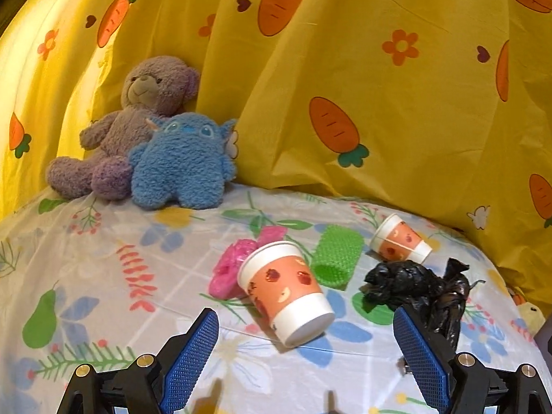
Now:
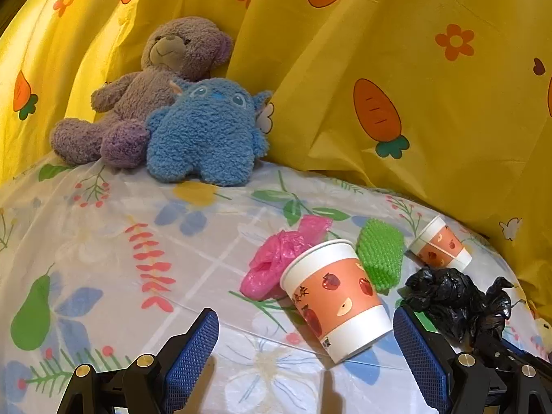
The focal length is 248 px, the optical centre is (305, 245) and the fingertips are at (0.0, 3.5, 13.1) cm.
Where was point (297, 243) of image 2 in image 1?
[249, 248]
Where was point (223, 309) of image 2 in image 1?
[194, 308]
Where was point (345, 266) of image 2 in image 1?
[285, 262]
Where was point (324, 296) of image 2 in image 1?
[268, 288]
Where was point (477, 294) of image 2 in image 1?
[434, 280]
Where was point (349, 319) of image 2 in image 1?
[288, 305]
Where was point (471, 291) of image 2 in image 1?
[429, 278]
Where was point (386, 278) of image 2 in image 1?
[339, 274]
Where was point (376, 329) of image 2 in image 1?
[313, 313]
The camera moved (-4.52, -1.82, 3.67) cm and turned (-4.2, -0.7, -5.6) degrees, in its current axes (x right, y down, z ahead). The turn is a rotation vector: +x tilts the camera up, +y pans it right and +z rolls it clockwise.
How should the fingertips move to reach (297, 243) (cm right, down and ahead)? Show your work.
In image 1: (249, 248)
Lens distortion: small
Corrected for the turn = (249, 248) rotated by (4.2, 0.7, 5.6) degrees = (253, 225)
Parallax in x = 253 − 297 = -44 px
Pixels from centre = 253 − 305 = -52 px
Depth = (focal length × move right − pixels from centre × move ahead) ÷ parallax = (248 × (-4.52) − (-52) × 3.67) ÷ (-44) = (-1120.96 − (-190.84)) ÷ (-44) = -930.12 ÷ (-44) = 21.1 cm
Right of the camera = (x − centre x) × depth ÷ focal length = (297 − 305) × 21.1 ÷ 248 = -0.7 cm
Down from the camera = (y − centre y) × depth ÷ focal length = (243 − 245) × 21.1 ÷ 248 = -0.2 cm
Offset = (right, down, depth) − fingertips = (-0.7, -0.2, 21.1) − (0.0, 3.5, 13.1) = (-0.7, -3.7, 8.0) cm
Between the fingers? no
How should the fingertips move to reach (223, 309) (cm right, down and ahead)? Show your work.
In image 1: (194, 308)
Lens distortion: large, but it has little effect on this depth
Corrected for the turn = (194, 308) rotated by (4.2, 0.7, 5.6) degrees = (195, 278)
Parallax in y = 278 − 309 = -31 px
Pixels from centre = 278 − 245 = 33 px
Depth = (focal length × move down − pixels from centre × move ahead) ÷ parallax = (248 × (-1.82) − 33 × 3.67) ÷ (-31) = (-451.36 − 121.11) ÷ (-31) = -572.47 ÷ (-31) = 18.5 cm
Right of the camera ≈ -6.6 cm
Down from the camera ≈ 5.1 cm
Offset = (right, down, depth) − fingertips = (-6.6, 5.1, 18.5) − (0.0, 3.5, 13.1) = (-6.6, 1.6, 5.4) cm
Between the fingers? no
